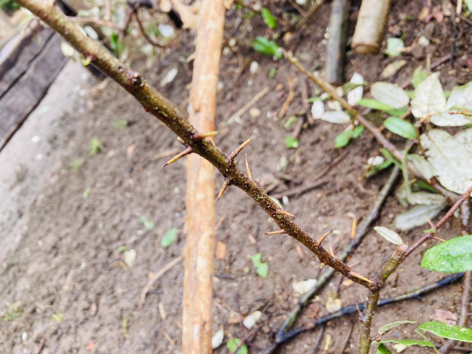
What's the biggest dimension of the pale dried leaf seen at 416,216?
~6.9 cm
What is the depth value of the pale dried leaf seen at 416,216?
~43.0 cm
For this image, determine the depth of the green leaf seen at 407,342.
~31.9 cm
